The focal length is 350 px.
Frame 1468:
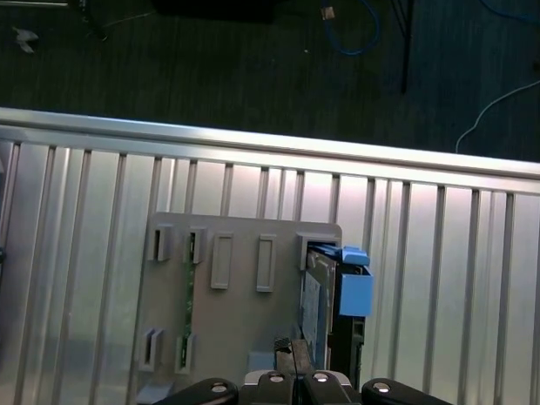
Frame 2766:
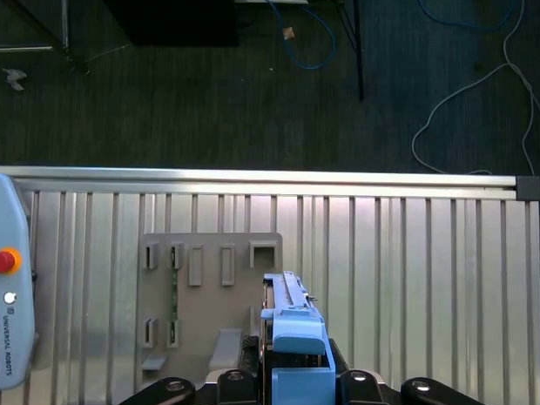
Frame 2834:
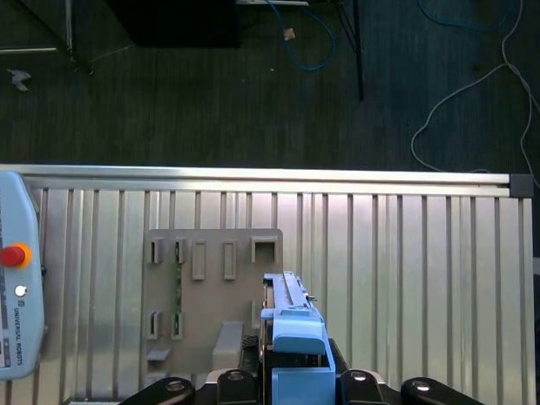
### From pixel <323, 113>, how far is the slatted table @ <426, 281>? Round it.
39 in.

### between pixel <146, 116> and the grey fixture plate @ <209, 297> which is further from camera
Pixel <146, 116>.

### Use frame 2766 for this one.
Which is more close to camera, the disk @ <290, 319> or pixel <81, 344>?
The disk @ <290, 319>.

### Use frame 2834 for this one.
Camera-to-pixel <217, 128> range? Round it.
55 in.

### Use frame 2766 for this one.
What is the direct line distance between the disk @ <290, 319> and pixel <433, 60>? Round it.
63 in.

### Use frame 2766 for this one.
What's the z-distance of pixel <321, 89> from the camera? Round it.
55 in.

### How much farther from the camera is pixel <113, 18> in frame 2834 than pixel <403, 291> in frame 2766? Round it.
35 in.

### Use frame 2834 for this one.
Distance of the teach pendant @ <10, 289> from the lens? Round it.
19 in.

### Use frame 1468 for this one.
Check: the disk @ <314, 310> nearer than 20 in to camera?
Yes.

